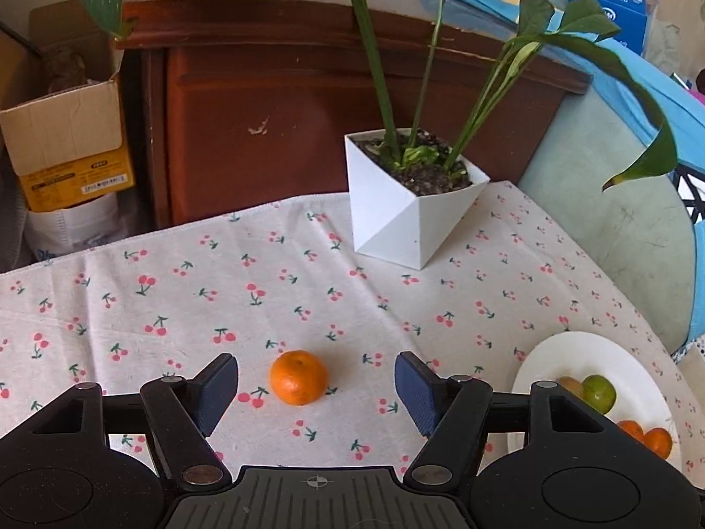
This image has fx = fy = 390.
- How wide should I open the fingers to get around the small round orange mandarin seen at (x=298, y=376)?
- roughly 3cm
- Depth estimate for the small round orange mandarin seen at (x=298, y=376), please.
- roughly 20cm
